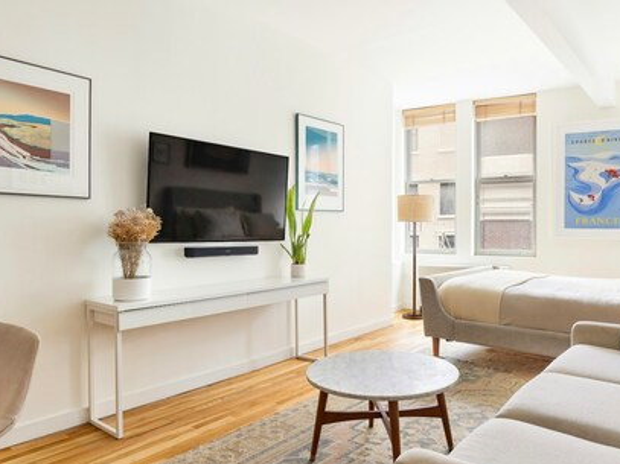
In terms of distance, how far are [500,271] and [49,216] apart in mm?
3646

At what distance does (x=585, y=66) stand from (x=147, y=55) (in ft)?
10.7

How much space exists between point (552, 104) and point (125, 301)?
484 centimetres

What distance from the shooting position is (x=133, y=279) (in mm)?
2852

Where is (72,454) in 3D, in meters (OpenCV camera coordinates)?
(-1.11, 1.05, 2.51)

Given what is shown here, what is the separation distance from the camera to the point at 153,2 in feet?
10.5

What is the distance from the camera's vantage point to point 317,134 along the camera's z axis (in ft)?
14.5

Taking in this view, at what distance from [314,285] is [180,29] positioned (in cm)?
196

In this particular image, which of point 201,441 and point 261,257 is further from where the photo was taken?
point 261,257

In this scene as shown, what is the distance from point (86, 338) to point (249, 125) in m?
1.83

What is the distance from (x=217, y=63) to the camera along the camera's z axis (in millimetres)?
3608

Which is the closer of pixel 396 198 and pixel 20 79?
pixel 20 79

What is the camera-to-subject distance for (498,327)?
3654mm

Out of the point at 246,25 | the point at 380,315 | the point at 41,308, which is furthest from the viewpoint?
the point at 380,315

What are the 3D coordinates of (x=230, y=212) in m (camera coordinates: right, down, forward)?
(-0.54, -0.14, 3.60)

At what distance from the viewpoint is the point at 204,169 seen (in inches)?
134

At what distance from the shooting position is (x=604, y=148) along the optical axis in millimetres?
5151

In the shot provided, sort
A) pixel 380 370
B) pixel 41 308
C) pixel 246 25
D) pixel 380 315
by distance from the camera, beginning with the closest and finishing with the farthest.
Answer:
pixel 380 370 < pixel 41 308 < pixel 246 25 < pixel 380 315

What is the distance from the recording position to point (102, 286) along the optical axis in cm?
298

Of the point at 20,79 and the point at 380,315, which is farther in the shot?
the point at 380,315

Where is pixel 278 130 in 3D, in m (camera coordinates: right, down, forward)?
(-0.24, -0.80, 4.08)

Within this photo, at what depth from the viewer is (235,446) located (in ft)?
8.20

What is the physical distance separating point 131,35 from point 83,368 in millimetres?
1918
